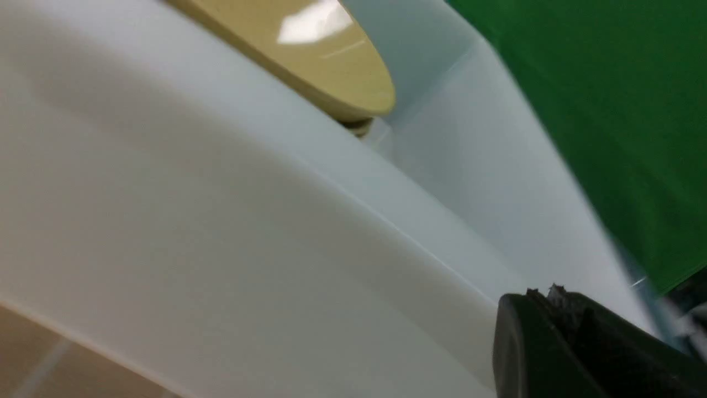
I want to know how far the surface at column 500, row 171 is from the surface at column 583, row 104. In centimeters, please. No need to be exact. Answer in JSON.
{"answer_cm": 33}
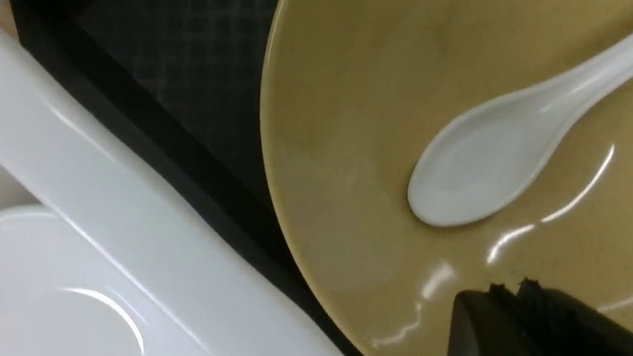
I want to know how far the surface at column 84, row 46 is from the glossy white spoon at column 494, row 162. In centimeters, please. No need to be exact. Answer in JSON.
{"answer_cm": 18}
